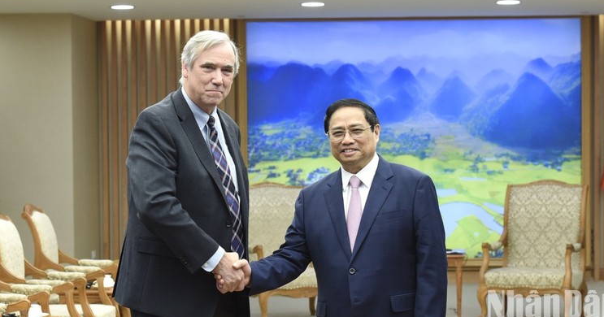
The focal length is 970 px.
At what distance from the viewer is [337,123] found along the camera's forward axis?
3528 mm

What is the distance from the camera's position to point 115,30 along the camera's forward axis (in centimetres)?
1097

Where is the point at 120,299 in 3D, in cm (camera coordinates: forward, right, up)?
(346, -65, -51)

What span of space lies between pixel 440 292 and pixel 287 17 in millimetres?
7681

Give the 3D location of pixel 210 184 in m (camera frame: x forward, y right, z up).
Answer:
(3.43, -0.33, -0.09)

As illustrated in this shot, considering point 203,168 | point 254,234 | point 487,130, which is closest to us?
point 203,168

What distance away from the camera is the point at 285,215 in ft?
30.1

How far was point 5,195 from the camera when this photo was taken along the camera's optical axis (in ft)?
33.7

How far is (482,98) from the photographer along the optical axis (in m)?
10.8

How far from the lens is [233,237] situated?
3573mm

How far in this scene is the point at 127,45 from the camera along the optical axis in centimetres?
1097

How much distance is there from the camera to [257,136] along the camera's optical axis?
10936 millimetres

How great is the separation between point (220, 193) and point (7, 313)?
2918 mm

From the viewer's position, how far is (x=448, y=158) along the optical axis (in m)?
10.9

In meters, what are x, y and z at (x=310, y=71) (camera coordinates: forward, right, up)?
(10.89, 0.10, 0.97)

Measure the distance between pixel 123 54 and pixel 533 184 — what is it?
15.8 feet

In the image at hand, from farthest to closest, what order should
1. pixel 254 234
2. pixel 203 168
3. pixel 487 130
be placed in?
pixel 487 130, pixel 254 234, pixel 203 168

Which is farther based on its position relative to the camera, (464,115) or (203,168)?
(464,115)

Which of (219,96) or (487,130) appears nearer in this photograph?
(219,96)

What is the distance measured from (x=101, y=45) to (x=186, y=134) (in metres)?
7.80

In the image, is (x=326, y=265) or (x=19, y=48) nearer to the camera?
(x=326, y=265)

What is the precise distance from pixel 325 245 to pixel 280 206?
5662 millimetres

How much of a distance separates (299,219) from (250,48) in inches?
289
